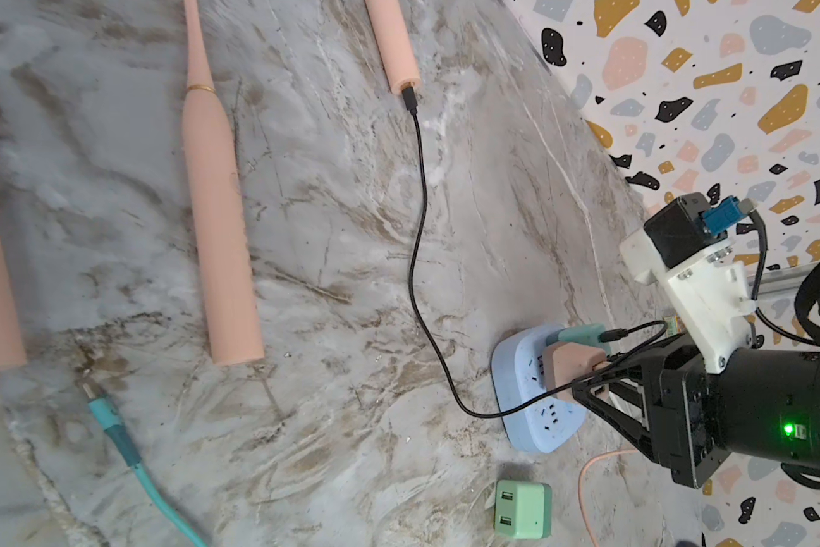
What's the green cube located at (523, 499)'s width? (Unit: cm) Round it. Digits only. 5
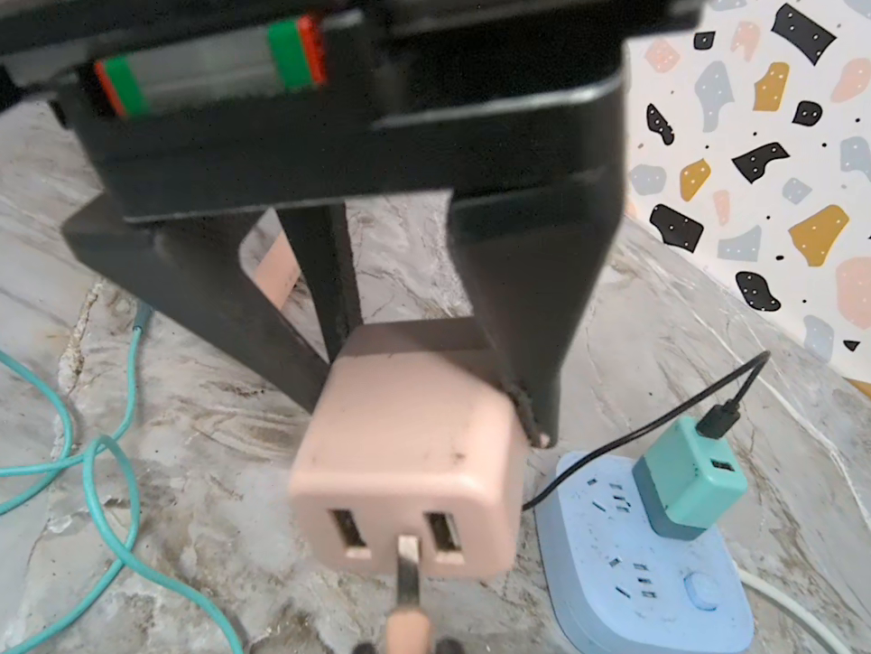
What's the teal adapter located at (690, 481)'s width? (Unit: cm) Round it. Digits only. 5
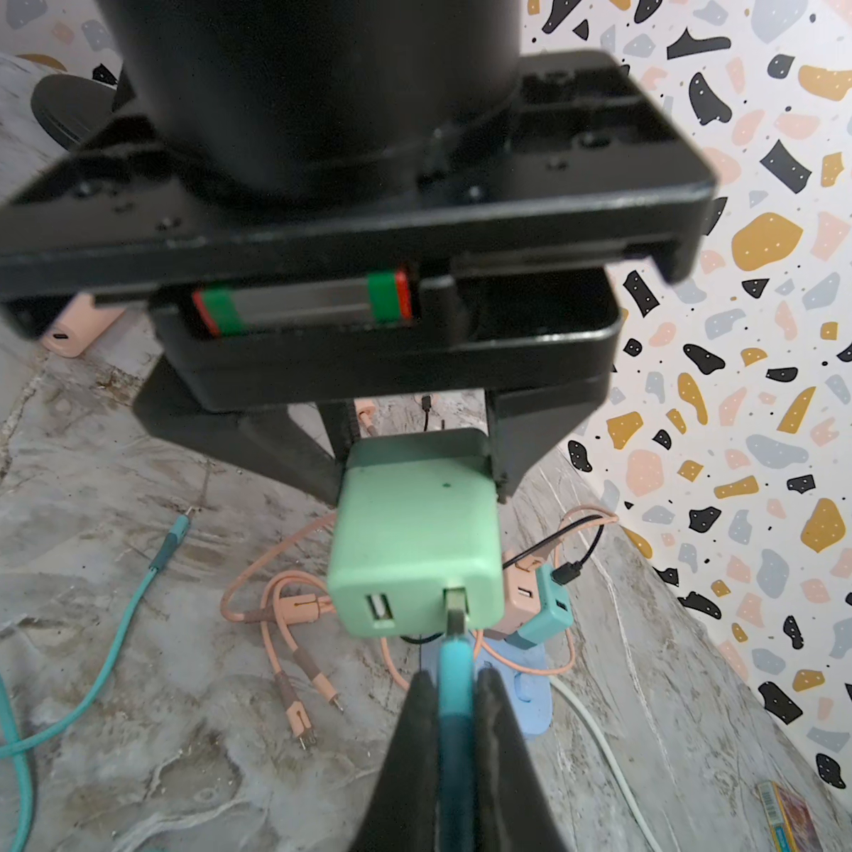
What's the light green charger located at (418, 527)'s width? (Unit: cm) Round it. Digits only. 4
